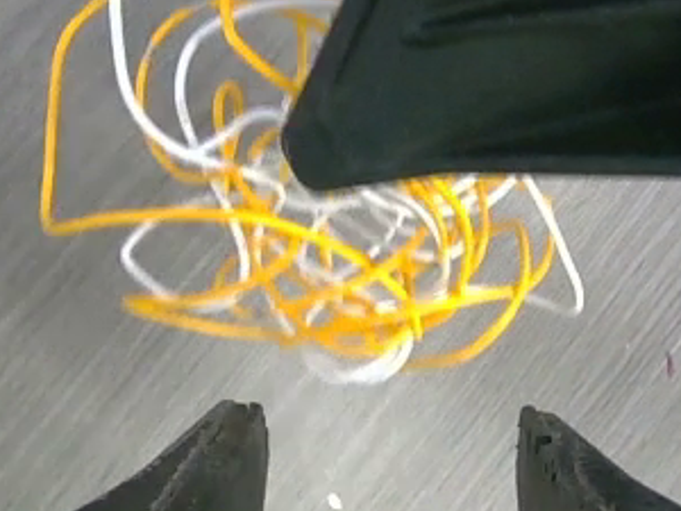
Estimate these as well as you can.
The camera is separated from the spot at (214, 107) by 310 millimeters.
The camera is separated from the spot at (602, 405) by 350 millimeters.
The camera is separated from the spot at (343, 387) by 322 millimeters.
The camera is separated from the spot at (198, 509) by 99 millimeters.
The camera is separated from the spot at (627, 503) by 94 millimeters.
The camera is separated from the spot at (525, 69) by 128 millimeters.
